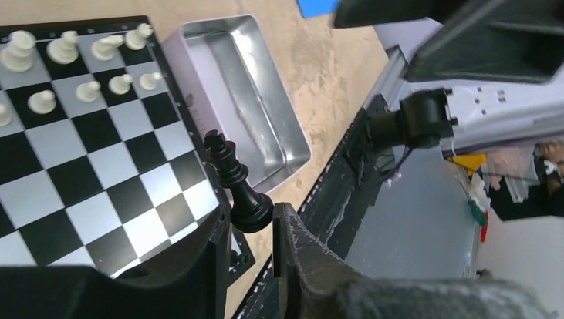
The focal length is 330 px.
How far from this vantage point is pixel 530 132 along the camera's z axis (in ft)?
2.405

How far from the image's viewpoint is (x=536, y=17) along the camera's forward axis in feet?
0.468

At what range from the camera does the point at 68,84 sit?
26.1cm

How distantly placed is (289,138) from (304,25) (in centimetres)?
22.2

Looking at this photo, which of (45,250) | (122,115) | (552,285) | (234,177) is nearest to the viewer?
(234,177)

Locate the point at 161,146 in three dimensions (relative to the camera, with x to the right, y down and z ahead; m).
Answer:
(-0.114, -0.012, 0.311)

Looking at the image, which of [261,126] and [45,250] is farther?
[261,126]

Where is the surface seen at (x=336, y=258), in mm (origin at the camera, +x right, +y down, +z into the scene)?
(14, 26, 88)

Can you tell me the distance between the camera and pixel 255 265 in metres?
0.387

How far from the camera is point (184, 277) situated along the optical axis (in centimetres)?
6.8

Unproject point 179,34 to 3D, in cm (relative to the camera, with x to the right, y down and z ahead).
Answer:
(-9.7, -11.8, 30.9)

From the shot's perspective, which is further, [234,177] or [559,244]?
[559,244]

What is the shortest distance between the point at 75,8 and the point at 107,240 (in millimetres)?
208

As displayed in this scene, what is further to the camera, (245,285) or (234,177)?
(245,285)

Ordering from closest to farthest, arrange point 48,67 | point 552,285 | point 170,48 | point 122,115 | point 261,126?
1. point 48,67
2. point 122,115
3. point 170,48
4. point 261,126
5. point 552,285

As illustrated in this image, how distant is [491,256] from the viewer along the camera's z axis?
245.8 cm

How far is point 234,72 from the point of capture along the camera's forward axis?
411mm

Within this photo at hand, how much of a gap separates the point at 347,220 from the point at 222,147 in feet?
1.381

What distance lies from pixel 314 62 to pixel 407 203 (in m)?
0.345

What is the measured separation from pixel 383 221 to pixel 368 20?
482 mm

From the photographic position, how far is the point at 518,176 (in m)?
0.875

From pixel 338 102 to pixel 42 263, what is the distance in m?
0.468

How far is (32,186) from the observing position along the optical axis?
0.234 m
